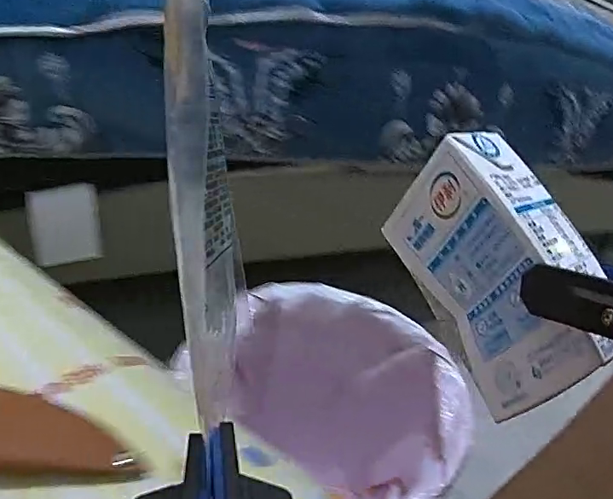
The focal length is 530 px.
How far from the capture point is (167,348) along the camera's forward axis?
0.785 m

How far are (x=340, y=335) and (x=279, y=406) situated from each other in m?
0.113

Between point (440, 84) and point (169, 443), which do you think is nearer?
point (169, 443)

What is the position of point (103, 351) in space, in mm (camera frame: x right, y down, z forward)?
(-106, 52, 256)

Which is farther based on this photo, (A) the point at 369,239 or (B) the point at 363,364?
(A) the point at 369,239

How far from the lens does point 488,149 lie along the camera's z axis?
0.208m

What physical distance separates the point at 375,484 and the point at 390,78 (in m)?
0.484

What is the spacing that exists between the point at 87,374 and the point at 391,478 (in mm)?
391

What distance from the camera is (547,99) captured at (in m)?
0.758

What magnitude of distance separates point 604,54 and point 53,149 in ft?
2.792

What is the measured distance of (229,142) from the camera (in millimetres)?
620

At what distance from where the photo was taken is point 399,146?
2.340 feet

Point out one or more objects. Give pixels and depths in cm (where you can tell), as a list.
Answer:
- yellow striped table (4, 293): 26.9 cm
- pink liner (344, 378): 58.6 cm
- clear plastic wrapper (199, 156)
- carton (489, 267): 19.7 cm
- blue bed (350, 66): 61.1 cm

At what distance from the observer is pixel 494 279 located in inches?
7.72

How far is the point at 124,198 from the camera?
633 mm

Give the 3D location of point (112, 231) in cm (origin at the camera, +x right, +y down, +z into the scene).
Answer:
(-25.1, -2.7, 65.2)

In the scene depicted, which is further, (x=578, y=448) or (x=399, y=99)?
(x=399, y=99)

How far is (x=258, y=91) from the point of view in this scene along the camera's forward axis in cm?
58.8
